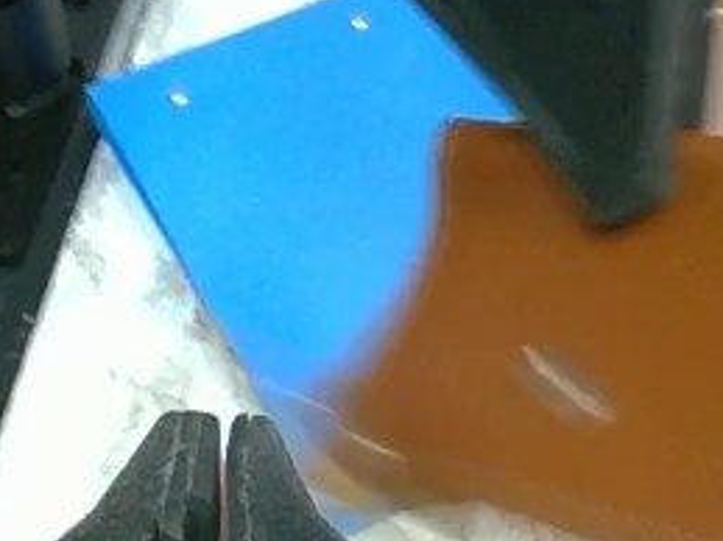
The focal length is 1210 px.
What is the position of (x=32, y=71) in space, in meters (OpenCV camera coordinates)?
(-0.140, -0.084, 0.505)

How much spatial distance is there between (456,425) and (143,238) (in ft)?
0.995

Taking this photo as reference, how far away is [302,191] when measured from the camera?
483 millimetres

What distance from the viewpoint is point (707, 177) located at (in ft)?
0.660

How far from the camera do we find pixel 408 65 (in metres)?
0.521

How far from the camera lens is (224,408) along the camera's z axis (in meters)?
0.431

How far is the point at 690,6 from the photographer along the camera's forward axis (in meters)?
0.204

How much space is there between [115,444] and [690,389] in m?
0.282

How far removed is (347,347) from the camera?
44.0cm

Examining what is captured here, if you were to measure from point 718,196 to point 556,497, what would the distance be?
56 mm

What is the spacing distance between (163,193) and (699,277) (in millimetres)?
320

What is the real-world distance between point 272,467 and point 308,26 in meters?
0.435

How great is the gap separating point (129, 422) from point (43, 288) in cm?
7.5

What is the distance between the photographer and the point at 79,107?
0.524 m

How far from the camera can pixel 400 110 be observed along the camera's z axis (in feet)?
1.663

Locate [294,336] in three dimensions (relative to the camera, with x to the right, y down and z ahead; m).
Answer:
(-0.025, 0.024, 0.443)

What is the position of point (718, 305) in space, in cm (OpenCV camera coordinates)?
(5.3, 0.5, 18.6)

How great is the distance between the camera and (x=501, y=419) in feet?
0.647
